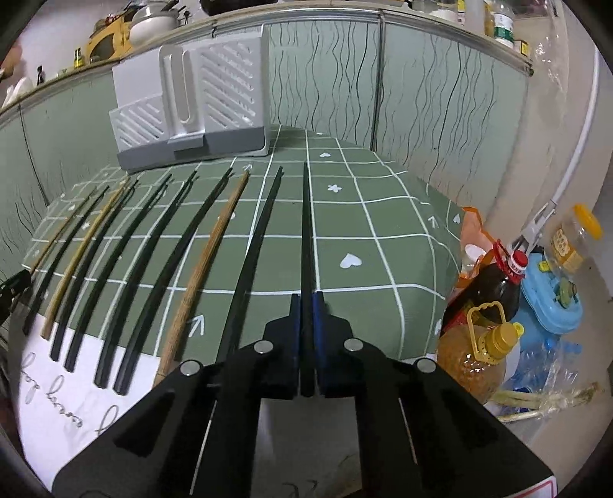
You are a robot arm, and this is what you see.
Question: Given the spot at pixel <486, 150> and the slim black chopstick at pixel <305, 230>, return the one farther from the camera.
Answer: The spot at pixel <486, 150>

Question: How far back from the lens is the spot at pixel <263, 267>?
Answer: Roughly 15.5 cm

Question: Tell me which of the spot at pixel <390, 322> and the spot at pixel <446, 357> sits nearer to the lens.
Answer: The spot at pixel <390, 322>

